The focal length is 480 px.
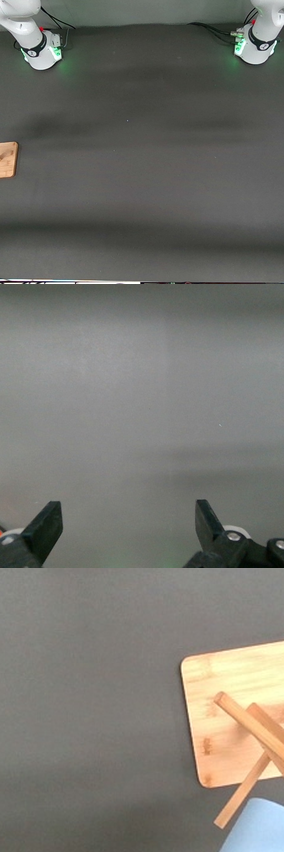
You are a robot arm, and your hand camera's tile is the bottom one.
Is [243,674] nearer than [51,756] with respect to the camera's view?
Yes

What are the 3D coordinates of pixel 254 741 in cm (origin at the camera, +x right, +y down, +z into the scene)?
(13.6, 3.8, 56.7)

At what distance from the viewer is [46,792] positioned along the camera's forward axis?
0.60 metres

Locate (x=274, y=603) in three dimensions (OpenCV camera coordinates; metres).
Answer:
(0.153, -0.123, 0.547)

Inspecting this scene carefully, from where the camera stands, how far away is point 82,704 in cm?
57.6

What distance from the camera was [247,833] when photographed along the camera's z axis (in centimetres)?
28.1

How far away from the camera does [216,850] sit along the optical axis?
1.970 ft

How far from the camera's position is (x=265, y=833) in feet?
0.89

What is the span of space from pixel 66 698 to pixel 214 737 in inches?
7.19

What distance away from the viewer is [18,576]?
21.85 inches

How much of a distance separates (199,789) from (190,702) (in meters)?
0.11

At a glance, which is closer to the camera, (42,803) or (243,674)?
(243,674)

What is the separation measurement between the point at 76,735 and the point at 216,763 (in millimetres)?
173

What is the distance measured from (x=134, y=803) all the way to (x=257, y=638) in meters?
0.25

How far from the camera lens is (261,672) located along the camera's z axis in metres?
0.55

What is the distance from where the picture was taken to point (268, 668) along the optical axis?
55.1 cm

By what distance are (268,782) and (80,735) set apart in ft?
0.78

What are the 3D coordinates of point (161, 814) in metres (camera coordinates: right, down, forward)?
(0.025, 0.131, 0.595)

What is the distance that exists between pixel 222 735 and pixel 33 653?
0.795 feet

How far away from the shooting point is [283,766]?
1.153 ft

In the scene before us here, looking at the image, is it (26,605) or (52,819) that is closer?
(26,605)
